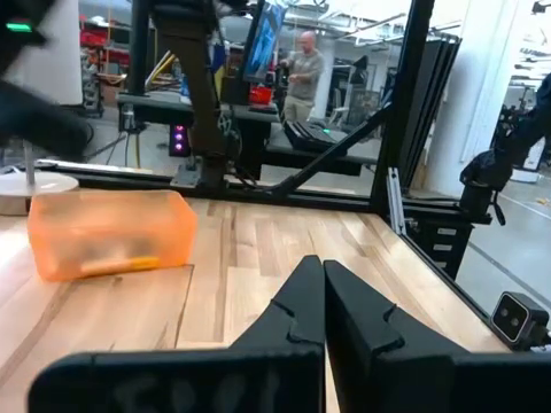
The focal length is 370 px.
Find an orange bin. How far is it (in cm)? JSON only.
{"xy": [103, 233], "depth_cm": 42.0}
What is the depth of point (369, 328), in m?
0.07
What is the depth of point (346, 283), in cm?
8.7
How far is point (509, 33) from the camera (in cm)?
328.2
